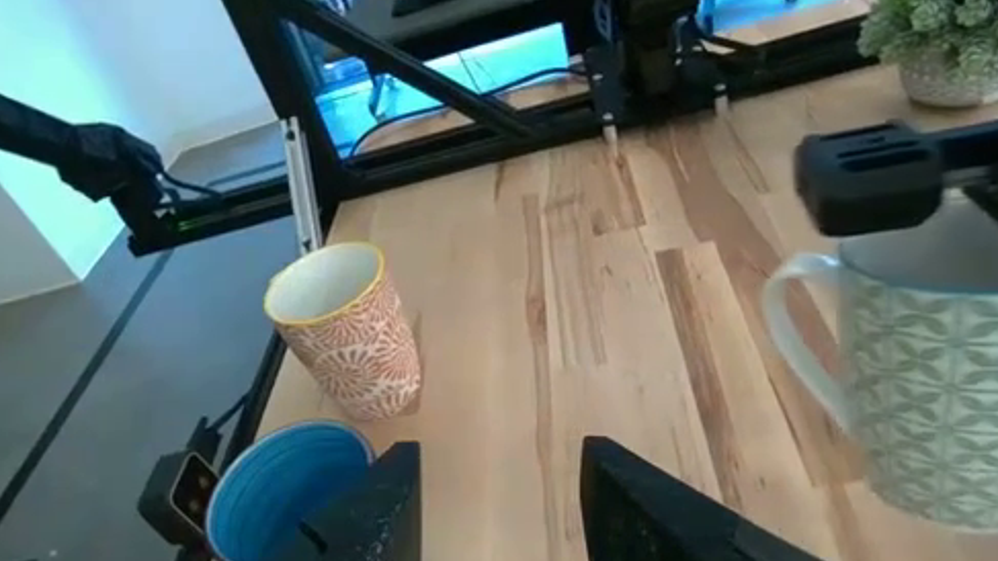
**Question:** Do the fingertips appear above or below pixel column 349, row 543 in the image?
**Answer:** Above.

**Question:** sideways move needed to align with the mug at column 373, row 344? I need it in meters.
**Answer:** 0.053 m to the left.

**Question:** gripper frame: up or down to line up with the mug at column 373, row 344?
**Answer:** Down.

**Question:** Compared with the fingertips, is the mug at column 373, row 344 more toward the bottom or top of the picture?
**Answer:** Top.

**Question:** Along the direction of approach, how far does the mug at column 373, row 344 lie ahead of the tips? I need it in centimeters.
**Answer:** 30.9 cm.

